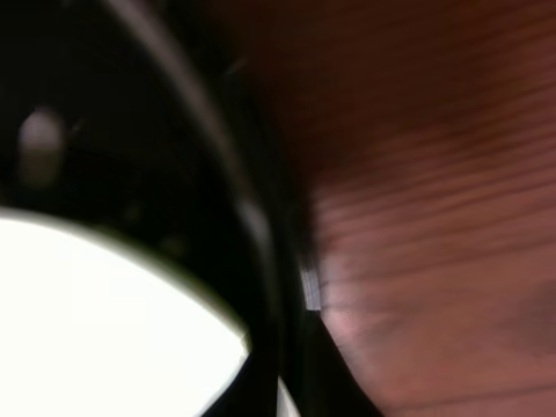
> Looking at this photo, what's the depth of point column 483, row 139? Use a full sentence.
Point column 483, row 139 has a depth from the camera of 12.2 cm.
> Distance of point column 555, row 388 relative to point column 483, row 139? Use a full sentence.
The straight-line distance between point column 483, row 139 and point column 555, row 388 is 11.6 cm.
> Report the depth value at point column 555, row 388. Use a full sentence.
The distance from the camera to point column 555, row 388 is 15.5 cm.
